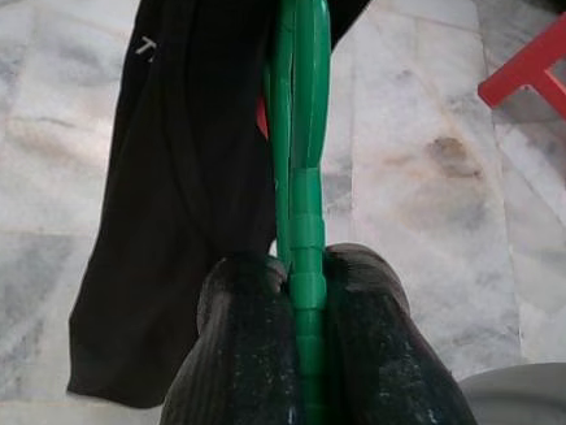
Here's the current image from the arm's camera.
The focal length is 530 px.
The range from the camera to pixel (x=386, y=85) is 107.8cm.
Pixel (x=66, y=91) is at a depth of 86.8cm.
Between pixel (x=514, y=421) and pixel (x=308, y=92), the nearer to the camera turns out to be pixel (x=308, y=92).
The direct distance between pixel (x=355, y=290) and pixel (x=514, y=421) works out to 34.0cm.
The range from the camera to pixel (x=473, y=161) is 106.0cm.
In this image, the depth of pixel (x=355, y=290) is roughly 7.2cm.
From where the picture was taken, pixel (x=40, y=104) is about 84.6cm away.
